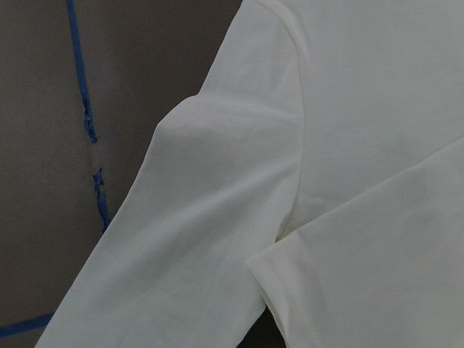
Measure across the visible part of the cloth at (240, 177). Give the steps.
Actual size ≈ 25.4 cm
Opposite edges: (240, 6), (240, 339)
Apparent size = 339 - 6 = 333 px
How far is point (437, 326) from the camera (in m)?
0.21
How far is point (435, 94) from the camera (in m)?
0.23
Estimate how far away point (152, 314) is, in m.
0.29
